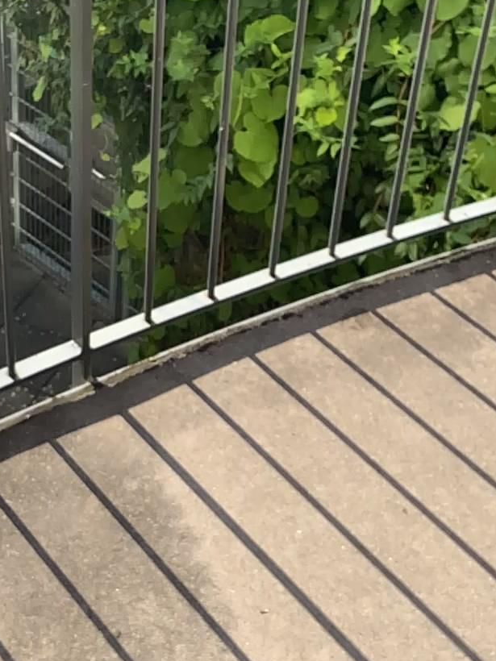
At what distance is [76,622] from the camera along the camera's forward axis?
5.64ft

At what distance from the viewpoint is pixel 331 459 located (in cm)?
200

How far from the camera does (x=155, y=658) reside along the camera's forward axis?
5.55 feet

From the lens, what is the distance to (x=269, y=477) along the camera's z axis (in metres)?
1.96

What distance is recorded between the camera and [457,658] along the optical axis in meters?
1.75

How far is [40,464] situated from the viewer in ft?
6.33
